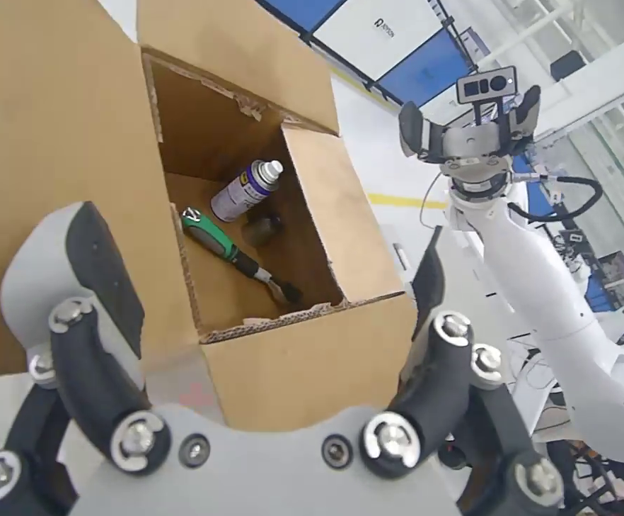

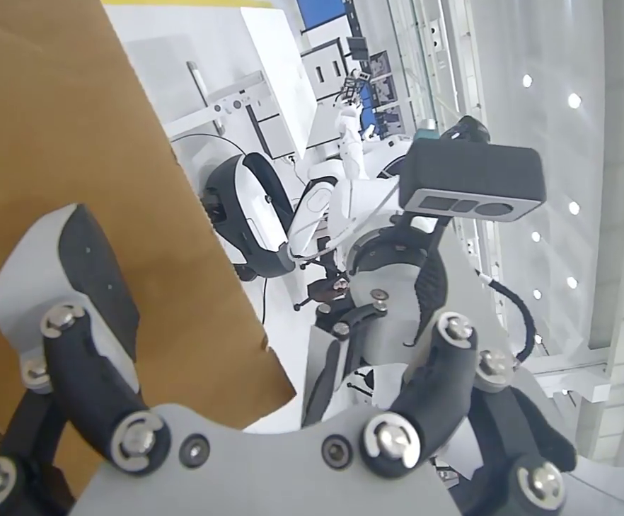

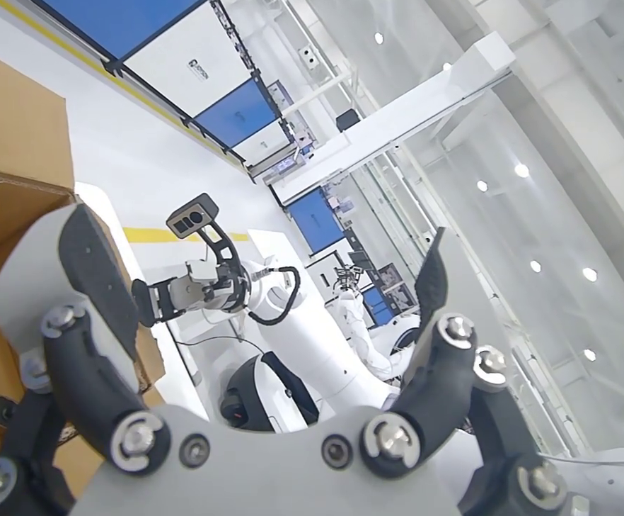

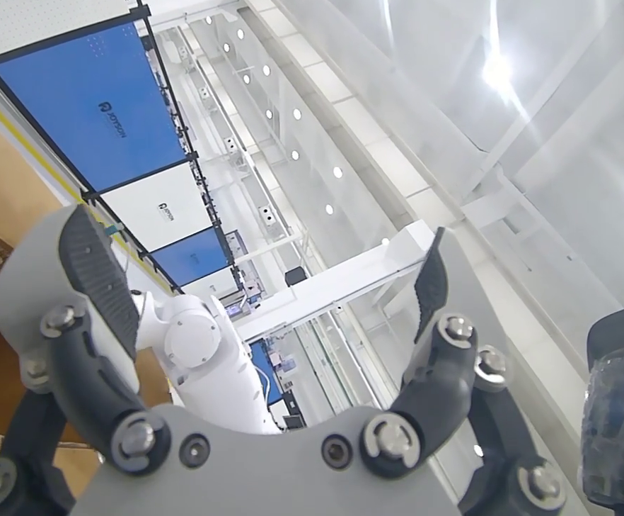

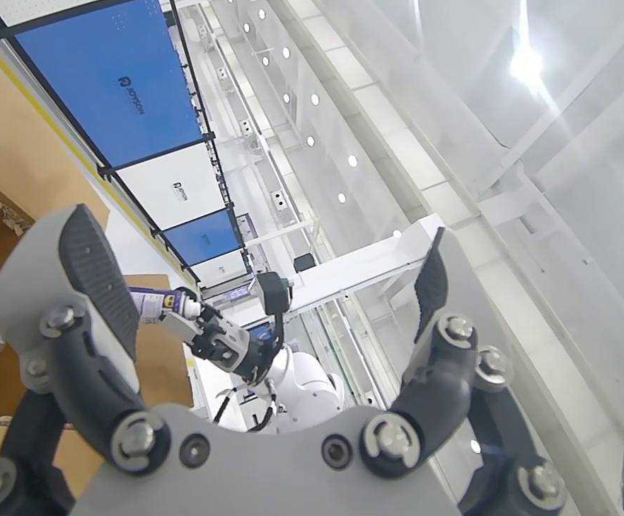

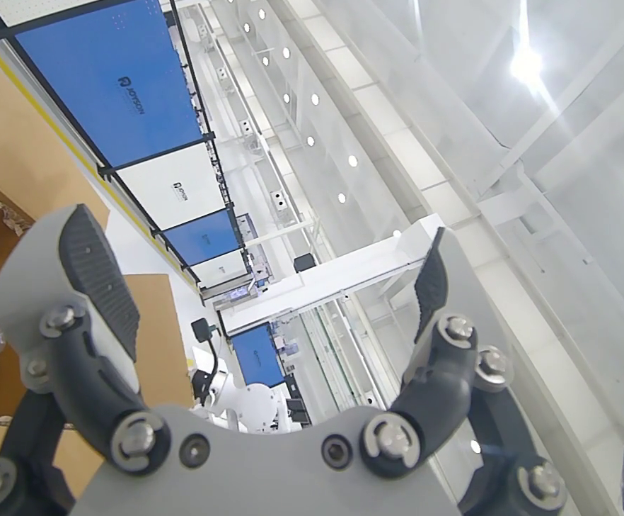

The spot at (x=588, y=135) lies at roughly 423 cm from the camera.
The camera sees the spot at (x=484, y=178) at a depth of 580 cm.
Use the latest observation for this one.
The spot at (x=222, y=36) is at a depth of 806 cm.
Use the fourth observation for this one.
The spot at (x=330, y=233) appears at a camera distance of 832 cm.
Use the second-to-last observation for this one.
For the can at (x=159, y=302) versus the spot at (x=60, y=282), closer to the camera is the spot at (x=60, y=282).
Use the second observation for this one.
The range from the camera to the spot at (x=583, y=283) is 656 cm.
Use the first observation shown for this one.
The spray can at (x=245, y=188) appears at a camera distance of 39 cm.
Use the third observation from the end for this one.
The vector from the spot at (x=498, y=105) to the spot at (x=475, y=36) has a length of 101 cm.
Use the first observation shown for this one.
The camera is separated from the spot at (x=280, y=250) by 47 cm.
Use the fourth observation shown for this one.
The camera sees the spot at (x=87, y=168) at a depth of 277 cm.
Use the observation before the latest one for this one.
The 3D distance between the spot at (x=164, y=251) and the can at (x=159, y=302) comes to 471 cm.
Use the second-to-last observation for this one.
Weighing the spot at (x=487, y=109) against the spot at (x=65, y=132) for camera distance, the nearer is the spot at (x=65, y=132).
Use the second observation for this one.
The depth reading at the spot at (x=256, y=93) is 131 cm.
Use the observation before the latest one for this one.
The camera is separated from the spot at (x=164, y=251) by 474 cm.
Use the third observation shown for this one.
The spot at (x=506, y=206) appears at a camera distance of 673 cm.
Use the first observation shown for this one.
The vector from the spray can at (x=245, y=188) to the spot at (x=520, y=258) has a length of 36 cm.
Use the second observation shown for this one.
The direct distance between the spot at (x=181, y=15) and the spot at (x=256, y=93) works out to 128 cm.
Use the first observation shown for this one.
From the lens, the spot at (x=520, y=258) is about 46 cm away.
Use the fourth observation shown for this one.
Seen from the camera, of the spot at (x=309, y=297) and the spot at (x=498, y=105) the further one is the spot at (x=309, y=297).
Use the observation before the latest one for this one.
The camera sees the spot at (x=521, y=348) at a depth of 549 cm.
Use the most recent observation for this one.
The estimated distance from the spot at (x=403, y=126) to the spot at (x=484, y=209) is 216 cm.
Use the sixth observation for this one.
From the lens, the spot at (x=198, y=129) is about 310 cm away.
